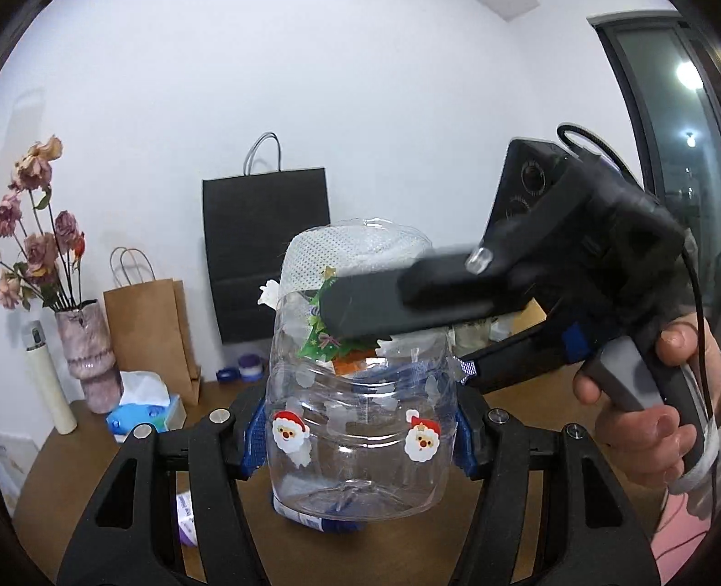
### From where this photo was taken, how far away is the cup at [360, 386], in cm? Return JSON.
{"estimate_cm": 7.3}

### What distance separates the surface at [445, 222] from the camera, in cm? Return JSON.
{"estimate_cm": 86.2}

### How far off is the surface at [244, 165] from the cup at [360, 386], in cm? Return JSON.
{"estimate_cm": 64.1}

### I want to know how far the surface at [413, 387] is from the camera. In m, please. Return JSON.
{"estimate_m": 0.075}

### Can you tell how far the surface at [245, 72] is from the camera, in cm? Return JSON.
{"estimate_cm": 50.3}

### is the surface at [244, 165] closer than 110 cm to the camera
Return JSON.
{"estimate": true}

